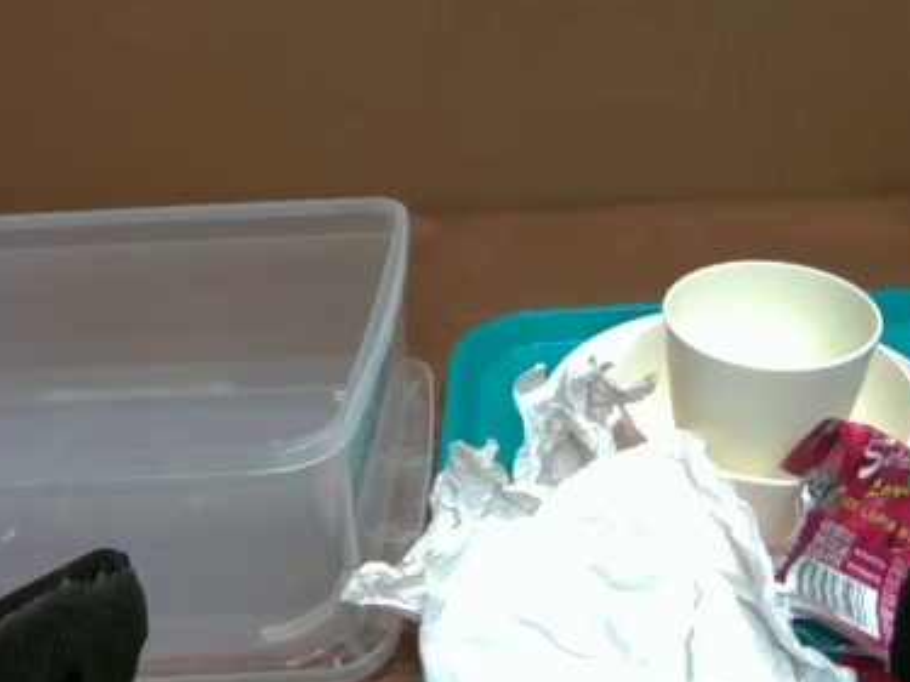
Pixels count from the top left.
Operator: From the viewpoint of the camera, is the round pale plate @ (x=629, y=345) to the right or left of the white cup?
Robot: left
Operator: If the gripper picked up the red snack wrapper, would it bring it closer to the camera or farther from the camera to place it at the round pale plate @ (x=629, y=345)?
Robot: farther
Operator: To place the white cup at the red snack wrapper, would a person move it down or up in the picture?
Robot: down
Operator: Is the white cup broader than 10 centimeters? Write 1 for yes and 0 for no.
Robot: 0
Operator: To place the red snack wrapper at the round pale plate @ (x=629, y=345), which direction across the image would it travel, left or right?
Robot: left
